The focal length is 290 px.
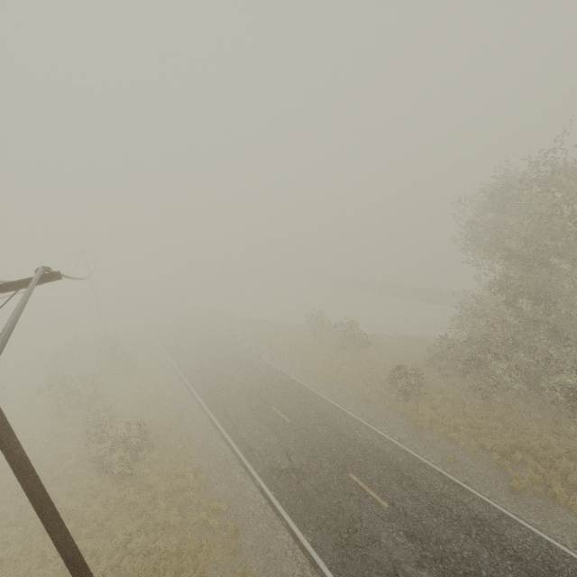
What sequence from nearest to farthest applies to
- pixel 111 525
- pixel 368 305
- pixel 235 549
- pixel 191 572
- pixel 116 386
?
pixel 191 572, pixel 235 549, pixel 111 525, pixel 116 386, pixel 368 305

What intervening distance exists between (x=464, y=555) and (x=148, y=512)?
527 inches

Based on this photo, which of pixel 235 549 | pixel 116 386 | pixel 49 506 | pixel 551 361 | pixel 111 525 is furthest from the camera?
pixel 116 386

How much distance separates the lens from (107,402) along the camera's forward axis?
2255 cm

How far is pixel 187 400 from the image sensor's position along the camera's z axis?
22562 mm

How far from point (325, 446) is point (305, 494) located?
310 cm

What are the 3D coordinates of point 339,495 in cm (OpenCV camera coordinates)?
(234, 949, 1323)

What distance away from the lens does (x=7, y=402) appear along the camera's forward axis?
78.9 ft

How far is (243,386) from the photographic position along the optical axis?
2338 centimetres

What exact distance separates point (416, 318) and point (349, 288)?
68.6 feet

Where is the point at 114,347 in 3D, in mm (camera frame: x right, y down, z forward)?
(-16994, 5782, 28250)

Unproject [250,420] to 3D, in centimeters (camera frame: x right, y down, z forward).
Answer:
(-254, 874, 1909)

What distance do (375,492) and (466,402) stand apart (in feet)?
32.3

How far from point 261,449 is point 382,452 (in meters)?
6.74

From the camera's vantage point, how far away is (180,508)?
13.5 m

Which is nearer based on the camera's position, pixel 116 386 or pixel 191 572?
pixel 191 572

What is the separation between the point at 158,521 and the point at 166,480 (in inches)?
103

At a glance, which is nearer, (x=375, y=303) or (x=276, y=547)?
(x=276, y=547)

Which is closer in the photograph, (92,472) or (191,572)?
(191,572)

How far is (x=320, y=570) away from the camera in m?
10.6

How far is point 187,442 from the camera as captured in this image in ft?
57.9
